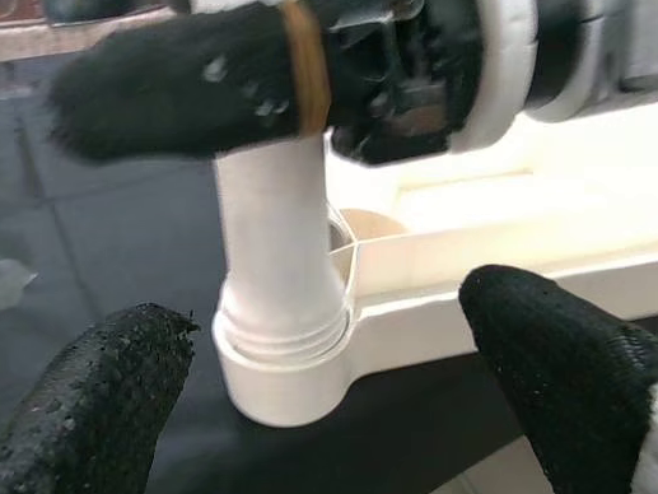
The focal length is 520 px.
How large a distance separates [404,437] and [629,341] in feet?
0.660

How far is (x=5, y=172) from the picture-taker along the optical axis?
1.431ft

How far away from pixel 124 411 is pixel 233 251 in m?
0.121

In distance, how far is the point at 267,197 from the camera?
0.168 meters

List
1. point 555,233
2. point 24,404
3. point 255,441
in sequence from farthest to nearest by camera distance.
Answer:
point 555,233 > point 255,441 > point 24,404

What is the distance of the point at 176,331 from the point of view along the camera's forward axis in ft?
0.303

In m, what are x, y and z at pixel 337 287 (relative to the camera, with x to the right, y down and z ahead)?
(0.003, 0.016, 0.209)

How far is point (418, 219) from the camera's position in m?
0.351

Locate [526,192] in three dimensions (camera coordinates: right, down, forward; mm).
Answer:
(140, -38, 382)

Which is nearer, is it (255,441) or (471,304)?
(471,304)

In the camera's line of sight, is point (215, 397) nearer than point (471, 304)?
No

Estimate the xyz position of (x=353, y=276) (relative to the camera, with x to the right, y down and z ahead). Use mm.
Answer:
(11, 14, 240)

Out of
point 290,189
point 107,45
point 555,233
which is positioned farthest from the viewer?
point 555,233

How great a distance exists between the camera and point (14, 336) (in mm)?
262

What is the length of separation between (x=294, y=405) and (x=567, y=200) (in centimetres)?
25.9

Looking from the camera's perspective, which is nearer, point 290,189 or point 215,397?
point 290,189

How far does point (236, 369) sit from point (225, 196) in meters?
0.072

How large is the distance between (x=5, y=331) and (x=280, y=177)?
0.644 ft

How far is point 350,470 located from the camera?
0.785 ft

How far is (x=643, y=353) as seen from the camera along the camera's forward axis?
0.211 feet

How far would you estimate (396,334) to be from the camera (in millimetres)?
230

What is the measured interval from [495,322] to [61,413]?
69 millimetres

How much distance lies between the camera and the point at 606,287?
27.4cm
